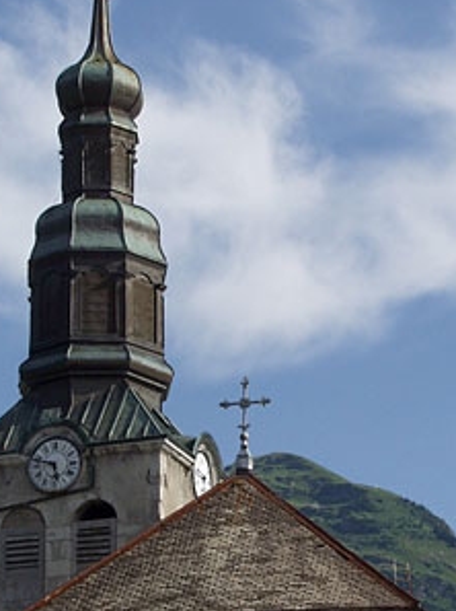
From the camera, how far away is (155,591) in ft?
109

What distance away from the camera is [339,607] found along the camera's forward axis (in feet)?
103

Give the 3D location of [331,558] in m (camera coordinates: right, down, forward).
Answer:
(1.21, 2.95, 32.92)

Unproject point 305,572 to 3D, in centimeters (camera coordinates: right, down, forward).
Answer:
(90, 310, 3273)

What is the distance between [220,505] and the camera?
35096mm

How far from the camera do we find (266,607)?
1257 inches

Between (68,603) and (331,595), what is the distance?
3343mm

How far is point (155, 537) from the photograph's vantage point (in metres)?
34.6

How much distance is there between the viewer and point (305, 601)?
105ft

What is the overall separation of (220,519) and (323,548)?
6.18ft

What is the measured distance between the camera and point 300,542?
33581mm

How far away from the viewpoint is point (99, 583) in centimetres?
3370

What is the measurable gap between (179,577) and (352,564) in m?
2.10

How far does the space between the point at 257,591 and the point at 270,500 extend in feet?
8.79

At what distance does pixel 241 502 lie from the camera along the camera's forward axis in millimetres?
35065

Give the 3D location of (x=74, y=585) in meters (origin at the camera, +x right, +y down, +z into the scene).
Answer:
(-1.83, 3.35, 33.76)

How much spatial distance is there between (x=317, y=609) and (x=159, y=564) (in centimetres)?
286

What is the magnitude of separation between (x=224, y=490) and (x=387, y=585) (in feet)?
12.7
